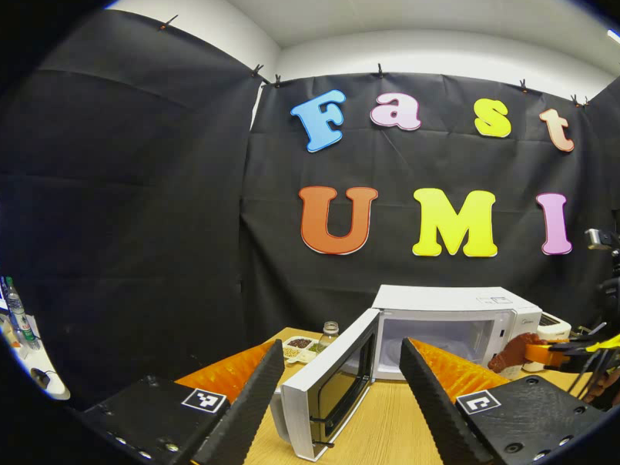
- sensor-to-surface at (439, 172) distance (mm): 848
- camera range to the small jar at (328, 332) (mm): 435
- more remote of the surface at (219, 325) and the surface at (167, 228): surface at (219, 325)
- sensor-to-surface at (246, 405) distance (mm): 75
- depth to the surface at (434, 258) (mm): 832
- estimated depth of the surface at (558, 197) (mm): 612
